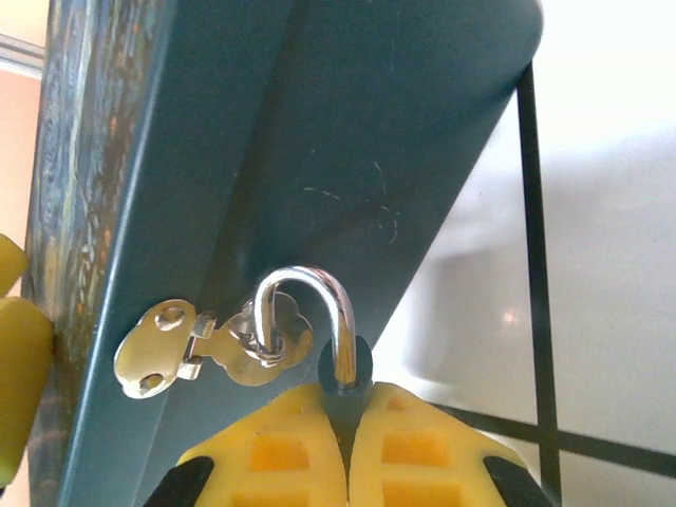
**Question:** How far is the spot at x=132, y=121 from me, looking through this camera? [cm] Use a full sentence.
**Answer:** By my estimate, the spot at x=132, y=121 is 6.1 cm from the camera.

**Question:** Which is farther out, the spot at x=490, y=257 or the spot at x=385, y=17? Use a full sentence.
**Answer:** Between the spot at x=490, y=257 and the spot at x=385, y=17, the object deeper in the scene is the spot at x=490, y=257.

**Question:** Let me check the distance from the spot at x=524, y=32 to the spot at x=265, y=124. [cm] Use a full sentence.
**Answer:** From the spot at x=524, y=32 to the spot at x=265, y=124 it is 5.9 cm.

